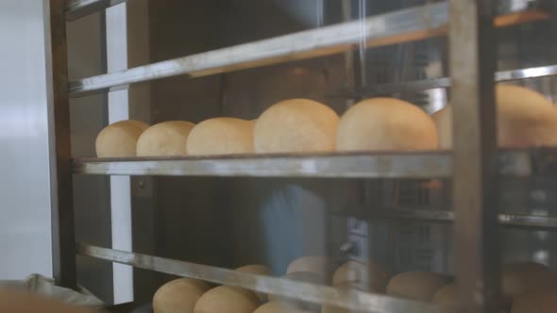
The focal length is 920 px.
- How much further from the lens than the spot at [491, 219] is the spot at [555, 255]?
- 0.32 m
- Please tell me the depth of the pale dough ball at [386, 127] as seen from the camera.
- 1.45 m
- Can you estimate how far the pale dough ball at [386, 127] is from the spot at [491, 219]?
- 0.25 m
- Where along the depth axis is the spot at [56, 13], counting from the camera?
- 2.09 m
